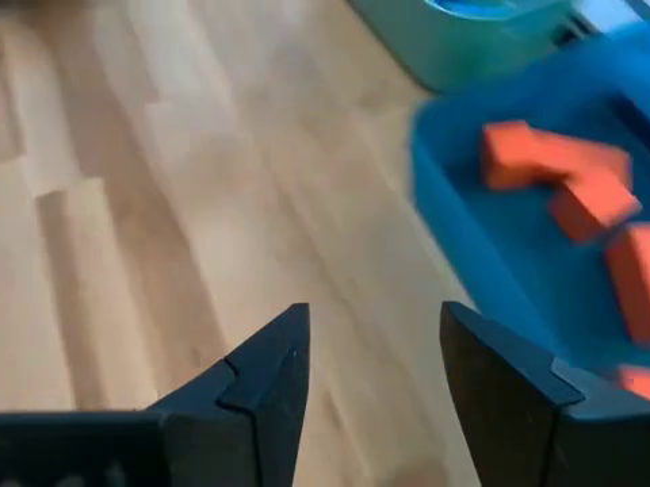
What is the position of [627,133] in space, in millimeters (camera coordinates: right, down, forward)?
(221, -81, 311)

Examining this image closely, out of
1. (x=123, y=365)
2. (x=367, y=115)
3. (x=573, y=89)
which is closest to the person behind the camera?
(x=123, y=365)

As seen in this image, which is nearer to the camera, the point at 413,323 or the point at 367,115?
the point at 413,323

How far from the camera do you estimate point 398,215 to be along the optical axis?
0.293 m

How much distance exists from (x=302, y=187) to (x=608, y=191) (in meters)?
0.194

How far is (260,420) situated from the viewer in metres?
0.064

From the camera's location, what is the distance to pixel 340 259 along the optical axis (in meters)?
0.281

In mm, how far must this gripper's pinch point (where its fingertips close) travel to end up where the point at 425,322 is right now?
164

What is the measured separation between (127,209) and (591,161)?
31.1 centimetres

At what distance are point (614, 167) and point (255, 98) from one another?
0.845 ft

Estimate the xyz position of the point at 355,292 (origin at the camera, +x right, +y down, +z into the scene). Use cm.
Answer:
(1.9, 3.1, 27.2)

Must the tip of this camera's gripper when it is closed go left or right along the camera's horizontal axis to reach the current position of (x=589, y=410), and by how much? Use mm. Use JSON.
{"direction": "right", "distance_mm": 20}

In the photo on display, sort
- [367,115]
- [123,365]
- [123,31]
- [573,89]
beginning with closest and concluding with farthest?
[123,365] → [573,89] → [367,115] → [123,31]

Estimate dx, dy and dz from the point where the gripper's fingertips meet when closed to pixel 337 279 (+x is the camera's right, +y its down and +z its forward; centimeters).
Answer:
(-0.6, 0.4, 16.6)

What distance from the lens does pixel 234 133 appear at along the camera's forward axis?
32.2 cm

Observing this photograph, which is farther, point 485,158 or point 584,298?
point 485,158

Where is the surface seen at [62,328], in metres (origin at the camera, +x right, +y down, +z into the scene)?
(-0.157, 0.051, 0.266)

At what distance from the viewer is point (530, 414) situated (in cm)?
6.4

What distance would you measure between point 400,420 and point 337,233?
119 mm

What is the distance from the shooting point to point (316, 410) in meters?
0.244

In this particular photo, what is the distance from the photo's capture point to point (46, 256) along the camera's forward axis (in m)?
0.285

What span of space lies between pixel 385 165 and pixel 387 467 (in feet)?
0.627

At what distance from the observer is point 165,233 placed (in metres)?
0.290

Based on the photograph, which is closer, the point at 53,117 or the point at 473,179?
the point at 473,179

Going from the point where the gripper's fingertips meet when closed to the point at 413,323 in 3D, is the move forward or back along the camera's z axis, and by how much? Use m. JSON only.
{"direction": "forward", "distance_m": 0.154}

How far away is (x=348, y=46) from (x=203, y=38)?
0.119m

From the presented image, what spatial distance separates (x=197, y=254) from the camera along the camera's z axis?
0.284 metres
